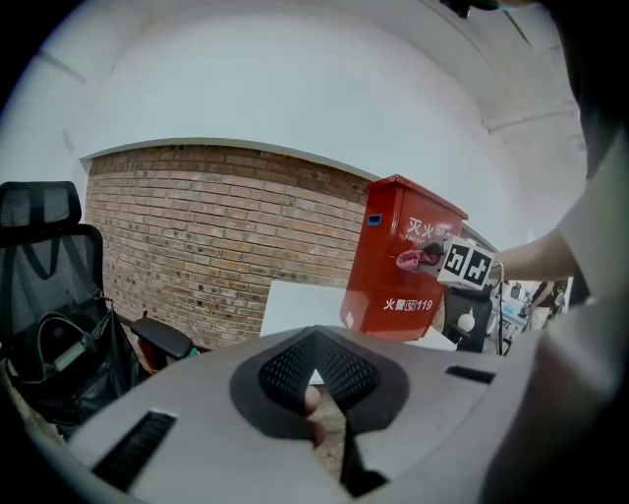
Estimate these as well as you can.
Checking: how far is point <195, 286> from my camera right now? 781 millimetres.
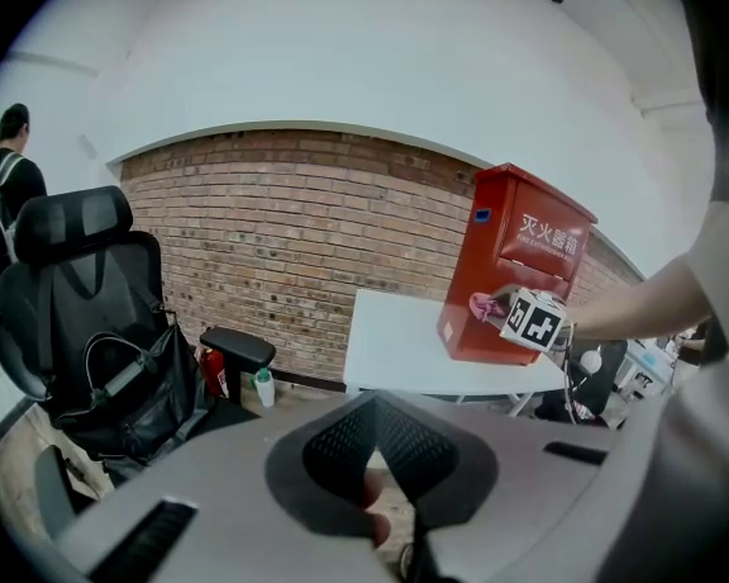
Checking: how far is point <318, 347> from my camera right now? 1108 millimetres.
